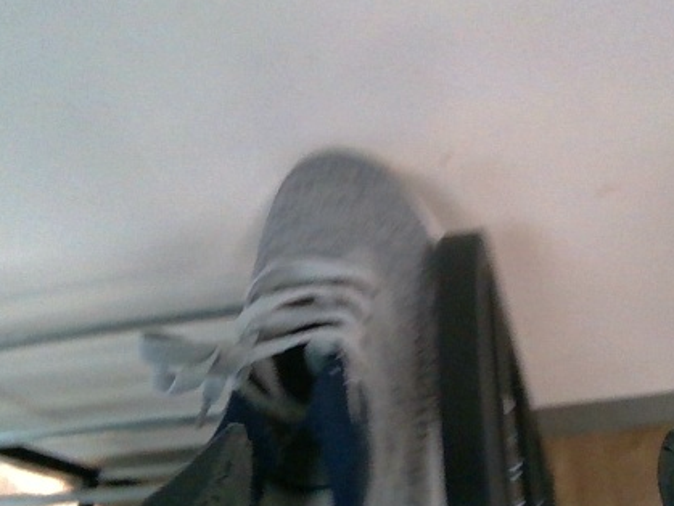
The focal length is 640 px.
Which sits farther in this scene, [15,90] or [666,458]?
[15,90]

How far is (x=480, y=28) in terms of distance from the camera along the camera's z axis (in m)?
0.21

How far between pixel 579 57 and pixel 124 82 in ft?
0.51

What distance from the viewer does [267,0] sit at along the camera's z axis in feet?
0.67

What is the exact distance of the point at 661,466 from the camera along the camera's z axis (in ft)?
0.31

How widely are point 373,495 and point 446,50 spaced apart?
0.15 meters

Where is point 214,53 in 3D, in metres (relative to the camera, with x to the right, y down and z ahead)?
(-0.039, -0.065, 0.219)

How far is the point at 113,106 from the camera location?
23.7cm

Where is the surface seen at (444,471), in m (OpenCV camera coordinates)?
(0.029, 0.060, 0.170)

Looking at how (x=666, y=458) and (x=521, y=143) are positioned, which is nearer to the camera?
(x=666, y=458)

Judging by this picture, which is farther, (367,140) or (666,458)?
(367,140)

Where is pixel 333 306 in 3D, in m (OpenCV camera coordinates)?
(-0.001, 0.015, 0.176)

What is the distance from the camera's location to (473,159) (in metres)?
0.26

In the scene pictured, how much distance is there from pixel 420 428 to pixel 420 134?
12.0cm

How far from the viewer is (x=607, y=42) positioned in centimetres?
21.6

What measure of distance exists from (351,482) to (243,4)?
145 mm

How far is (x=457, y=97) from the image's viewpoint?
23.4 centimetres

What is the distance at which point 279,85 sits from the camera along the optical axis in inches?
9.04

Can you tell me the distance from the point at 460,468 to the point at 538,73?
0.14 m

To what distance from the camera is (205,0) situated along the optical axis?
20.3 centimetres

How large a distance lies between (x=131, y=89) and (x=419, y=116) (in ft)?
0.33
